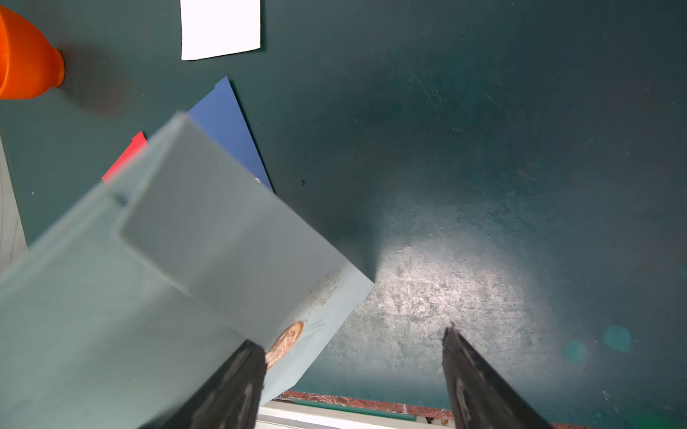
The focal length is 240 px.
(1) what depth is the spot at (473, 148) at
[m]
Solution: It's about 0.192 metres away.
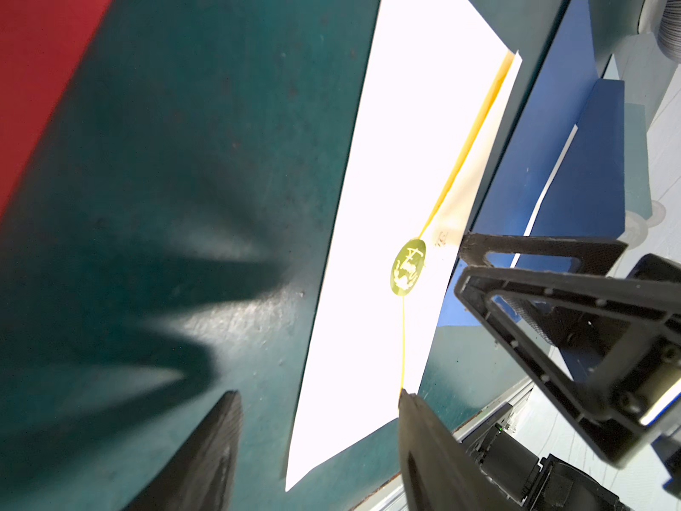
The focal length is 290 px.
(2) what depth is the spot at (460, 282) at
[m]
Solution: It's about 0.144 metres away.
